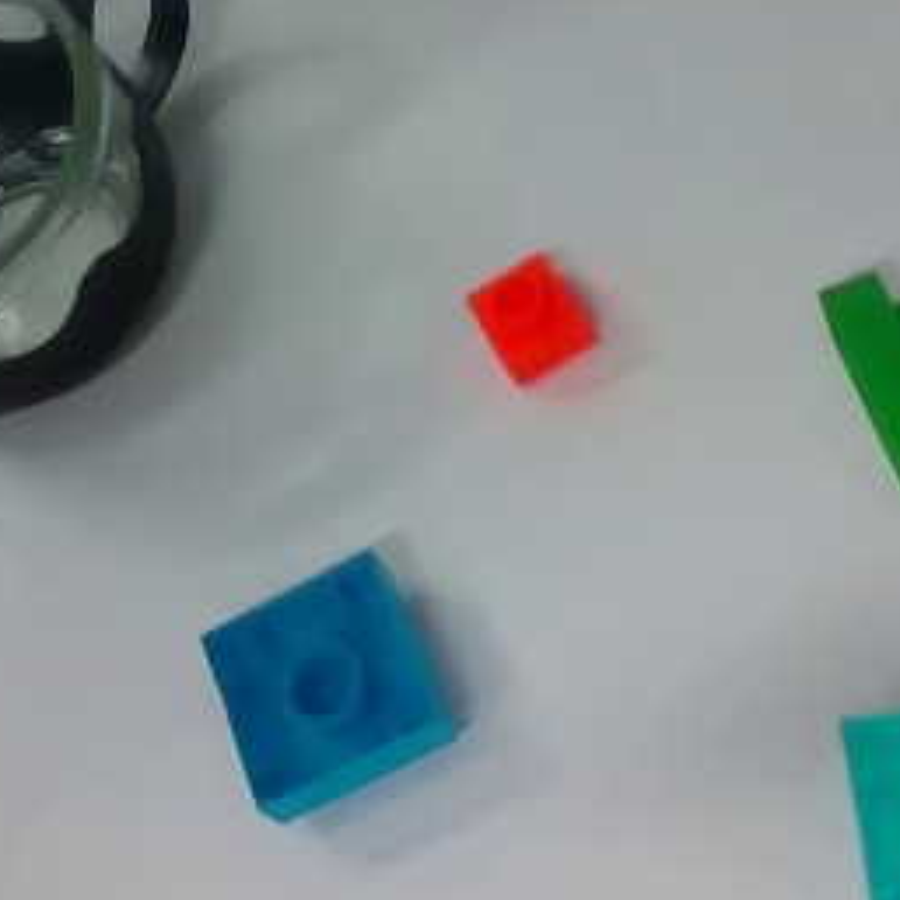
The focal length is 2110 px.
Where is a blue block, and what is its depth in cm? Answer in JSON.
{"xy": [334, 698], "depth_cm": 32.8}
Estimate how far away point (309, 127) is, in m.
0.397
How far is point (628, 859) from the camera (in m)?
0.308
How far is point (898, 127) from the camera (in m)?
0.348
